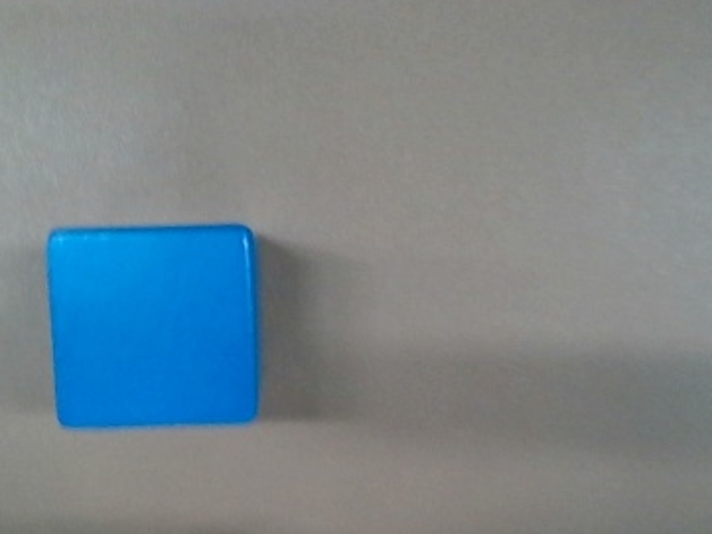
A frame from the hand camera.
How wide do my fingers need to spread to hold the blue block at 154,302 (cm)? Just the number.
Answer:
4.9
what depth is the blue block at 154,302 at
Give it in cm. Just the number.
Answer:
18.4
